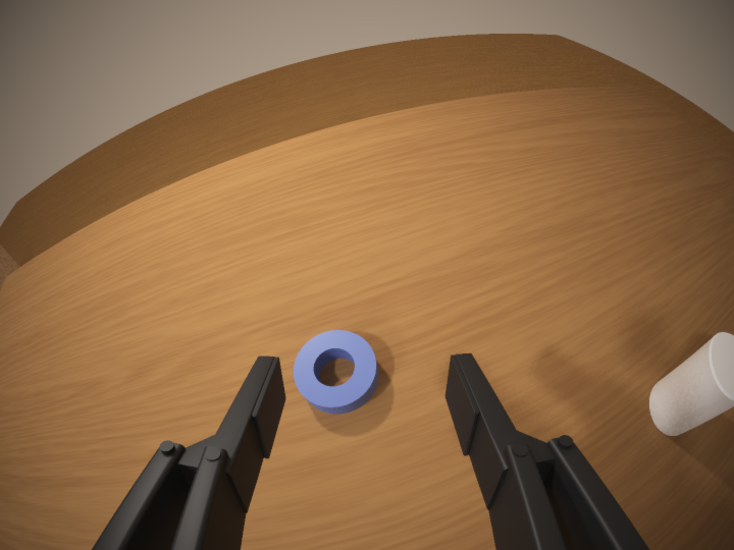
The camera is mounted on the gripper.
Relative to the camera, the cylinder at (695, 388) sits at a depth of 14 cm.
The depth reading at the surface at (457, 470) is 20 cm.
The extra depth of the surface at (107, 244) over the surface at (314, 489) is 23 cm.
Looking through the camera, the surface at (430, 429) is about 23 cm away.
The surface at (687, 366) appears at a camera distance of 16 cm.
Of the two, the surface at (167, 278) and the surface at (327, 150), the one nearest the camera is the surface at (167, 278).
